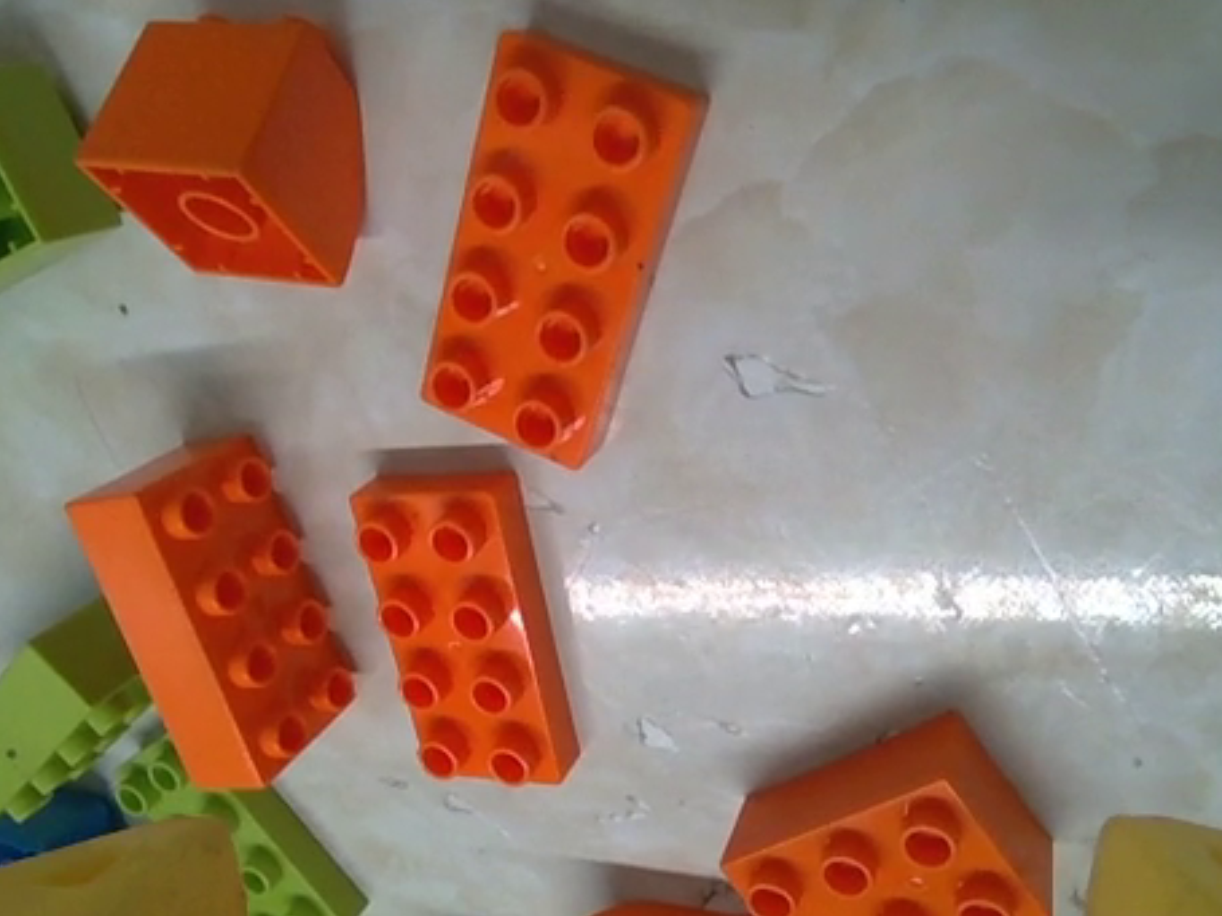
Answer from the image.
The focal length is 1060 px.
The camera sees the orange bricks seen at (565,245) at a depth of 161 mm.
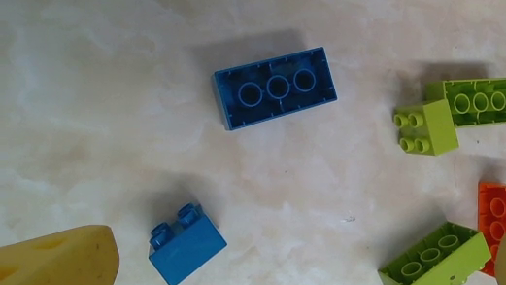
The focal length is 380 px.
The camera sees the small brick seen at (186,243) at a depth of 178 mm.
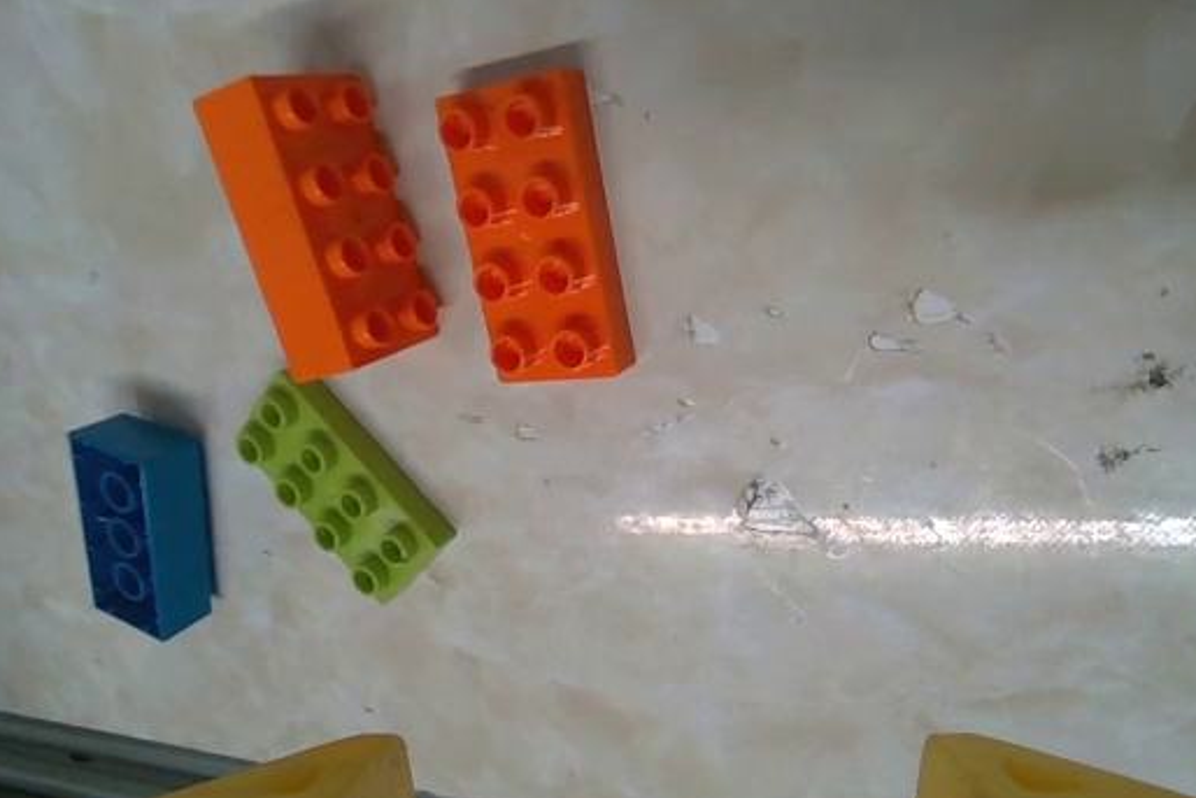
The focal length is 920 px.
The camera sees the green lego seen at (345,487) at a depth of 240 mm.
